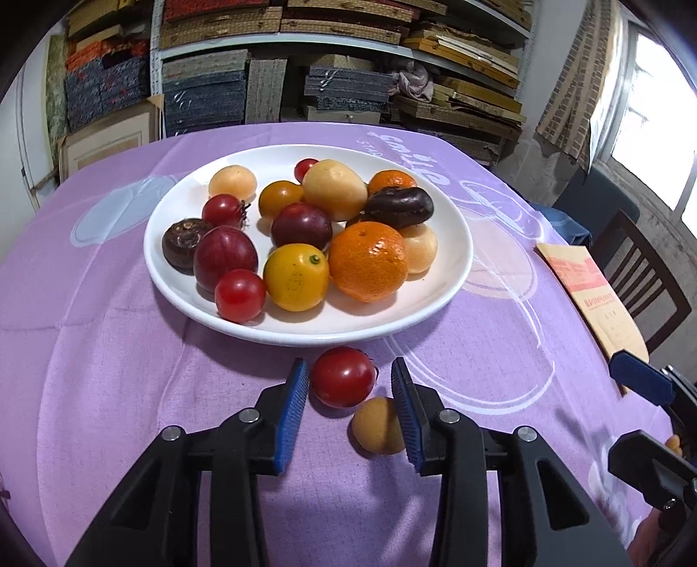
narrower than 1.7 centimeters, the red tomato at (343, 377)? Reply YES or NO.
NO.

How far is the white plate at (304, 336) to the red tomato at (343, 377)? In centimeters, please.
About 2.5 centimeters.

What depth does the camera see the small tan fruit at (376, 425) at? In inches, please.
About 4.2 inches.

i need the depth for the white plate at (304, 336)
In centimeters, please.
About 11.5 centimeters.

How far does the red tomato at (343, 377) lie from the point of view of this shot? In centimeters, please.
About 11.5 centimeters.

